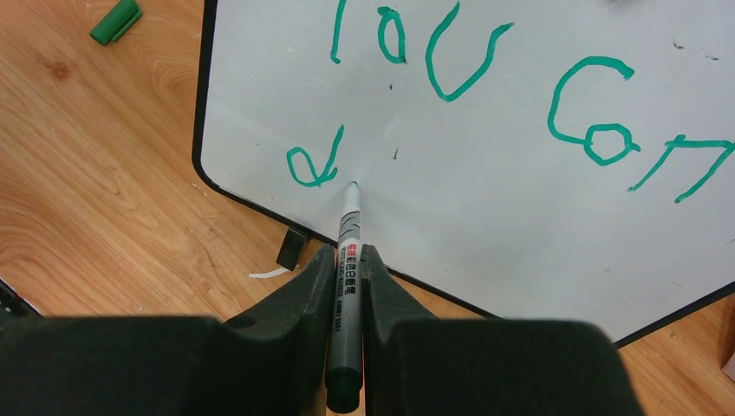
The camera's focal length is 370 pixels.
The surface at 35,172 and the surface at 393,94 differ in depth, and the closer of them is the surface at 393,94.
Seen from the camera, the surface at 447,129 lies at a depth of 17.6 centimetres.
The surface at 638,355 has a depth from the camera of 29.2 centimetres.
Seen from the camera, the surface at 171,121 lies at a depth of 26.8 centimetres.
